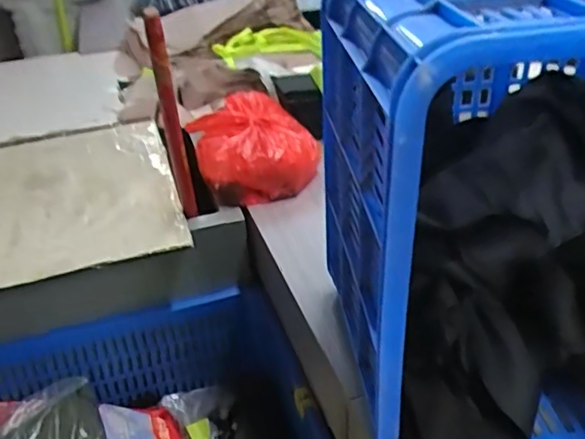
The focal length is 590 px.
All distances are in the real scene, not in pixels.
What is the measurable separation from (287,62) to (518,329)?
37.02 inches

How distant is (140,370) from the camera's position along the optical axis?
38.69 inches

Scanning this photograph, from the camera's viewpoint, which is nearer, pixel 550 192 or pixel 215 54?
pixel 550 192

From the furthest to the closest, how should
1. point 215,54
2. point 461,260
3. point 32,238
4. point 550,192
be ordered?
point 215,54
point 32,238
point 550,192
point 461,260

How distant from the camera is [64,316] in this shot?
869 mm

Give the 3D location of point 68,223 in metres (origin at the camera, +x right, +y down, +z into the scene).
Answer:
(-0.351, 0.006, 0.920)

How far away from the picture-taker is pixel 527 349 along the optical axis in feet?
1.733

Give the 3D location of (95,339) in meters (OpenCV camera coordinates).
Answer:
(-0.305, 0.186, 0.912)

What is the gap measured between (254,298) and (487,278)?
53.1 cm

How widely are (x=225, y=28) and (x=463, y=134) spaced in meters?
1.023

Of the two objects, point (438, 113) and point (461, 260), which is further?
point (438, 113)

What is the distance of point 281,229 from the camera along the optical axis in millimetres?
931

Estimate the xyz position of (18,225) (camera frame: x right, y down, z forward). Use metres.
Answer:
(-0.417, 0.009, 0.893)

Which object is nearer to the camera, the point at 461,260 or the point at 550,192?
the point at 461,260

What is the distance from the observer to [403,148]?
1.128ft

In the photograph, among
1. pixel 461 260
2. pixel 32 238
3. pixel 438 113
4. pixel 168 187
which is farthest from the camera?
pixel 168 187

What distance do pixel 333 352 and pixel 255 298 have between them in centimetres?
29.0

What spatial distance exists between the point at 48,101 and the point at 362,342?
1.068m

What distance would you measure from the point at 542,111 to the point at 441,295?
7.70 inches

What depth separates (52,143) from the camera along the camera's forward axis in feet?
3.671

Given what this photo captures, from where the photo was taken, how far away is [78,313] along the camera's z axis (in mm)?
872

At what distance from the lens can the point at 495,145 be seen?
52.5 cm

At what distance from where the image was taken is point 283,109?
40.59 inches
